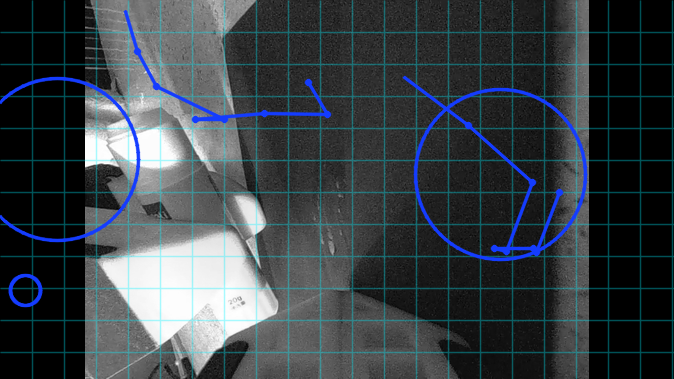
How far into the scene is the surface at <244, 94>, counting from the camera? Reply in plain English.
Along the camera's viewing axis, the surface at <244, 94> is 126 mm out.
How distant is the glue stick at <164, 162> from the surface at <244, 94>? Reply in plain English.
The real-world distance between the surface at <244, 94> and the glue stick at <164, 162> is approximately 44 mm.
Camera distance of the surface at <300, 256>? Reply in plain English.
In camera coordinates, the surface at <300, 256> has a depth of 118 mm.
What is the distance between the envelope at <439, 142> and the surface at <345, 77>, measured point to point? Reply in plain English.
The actual distance between the envelope at <439, 142> and the surface at <345, 77> is close to 31 mm.
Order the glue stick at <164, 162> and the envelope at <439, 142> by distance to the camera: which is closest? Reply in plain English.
From the camera's viewpoint, the closer of the glue stick at <164, 162> and the envelope at <439, 142> is the envelope.
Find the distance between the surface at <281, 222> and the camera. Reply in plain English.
In camera coordinates, the surface at <281, 222> has a depth of 124 mm.
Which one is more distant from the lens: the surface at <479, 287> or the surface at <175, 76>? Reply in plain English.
Ranking the surface at <479, 287> and the surface at <175, 76> by depth, the farther comes out as the surface at <175, 76>.
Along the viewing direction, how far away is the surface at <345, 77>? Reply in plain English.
The surface at <345, 77> appears at a camera distance of 76 mm.
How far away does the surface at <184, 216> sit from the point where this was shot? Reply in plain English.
Along the camera's viewing axis, the surface at <184, 216> is 105 mm out.
